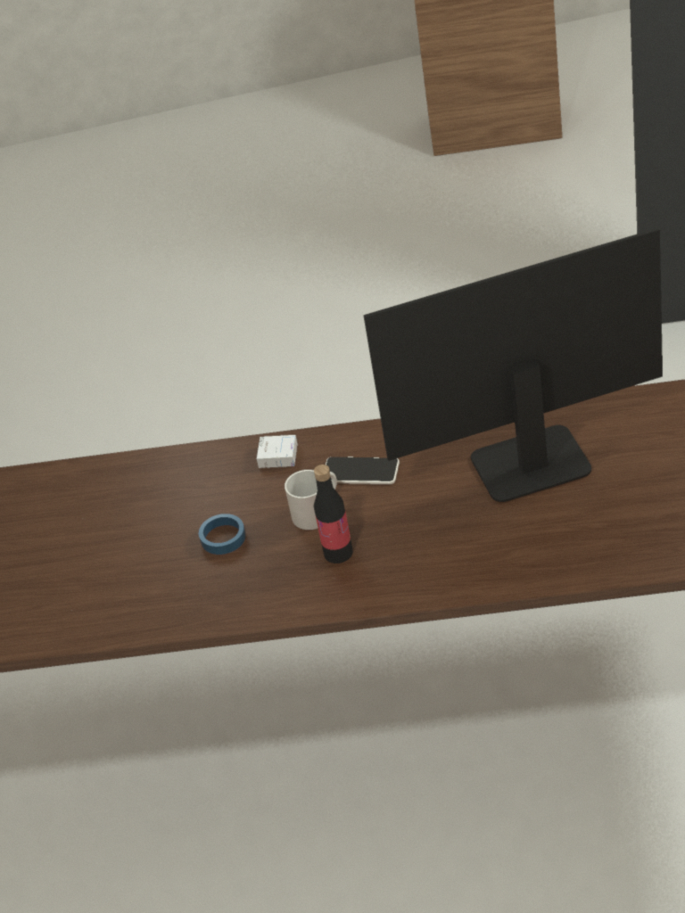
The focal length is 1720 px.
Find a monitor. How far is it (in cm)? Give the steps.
Location: (519, 359)
Edge pixels: (381, 423), (661, 341)
Size in pixels = √((661 − 381)² + (423 − 341)²) = 292 px
True size ≈ 59.6 cm
Distance from the camera = focal length × true size / size in pixels = 1720 × 59.6 / 292 = 351.1 cm
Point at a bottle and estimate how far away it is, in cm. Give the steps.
Location: (331, 519)
Edge pixels: (316, 516), (344, 511)
Size in pixels = √((344 − 316)² + (516 − 511)²) = 28 px
True size ≈ 5.6 cm
Distance from the camera = focal length × true size / size in pixels = 1720 × 5.6 / 28 = 344.0 cm
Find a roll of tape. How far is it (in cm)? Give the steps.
Location: (223, 546)
Edge pixels: (200, 539), (244, 528)
Size in pixels = √((244 − 200)² + (539 − 528)²) = 45 px
True size ≈ 9.3 cm
Distance from the camera = focal length × true size / size in pixels = 1720 × 9.3 / 45 = 355.5 cm
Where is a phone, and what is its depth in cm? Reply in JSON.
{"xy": [363, 470], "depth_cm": 365.0}
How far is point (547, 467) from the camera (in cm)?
357.4
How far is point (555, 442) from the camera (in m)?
3.627
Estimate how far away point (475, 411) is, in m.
3.459
